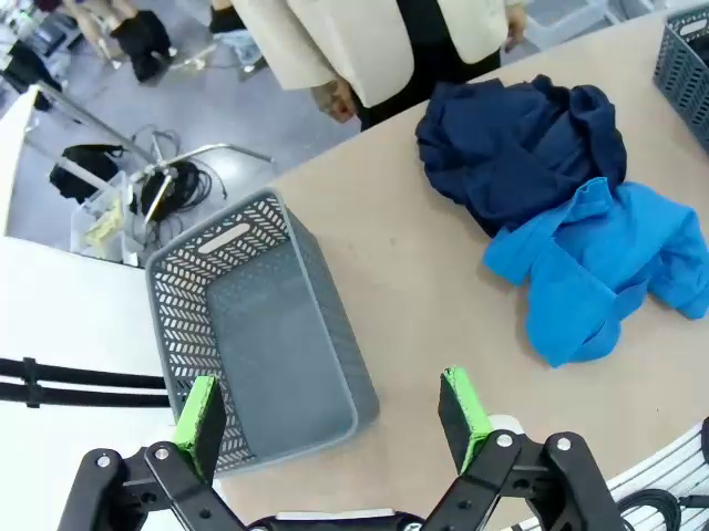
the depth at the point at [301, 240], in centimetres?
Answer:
About 47.0 centimetres
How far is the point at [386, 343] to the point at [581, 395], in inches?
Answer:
About 10.1 inches
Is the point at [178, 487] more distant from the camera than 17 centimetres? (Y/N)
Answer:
N
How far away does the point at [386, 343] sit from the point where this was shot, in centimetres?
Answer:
About 50.6 centimetres
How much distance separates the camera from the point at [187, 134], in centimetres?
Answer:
About 206.2 centimetres
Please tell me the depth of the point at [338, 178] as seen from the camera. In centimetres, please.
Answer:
About 59.3 centimetres
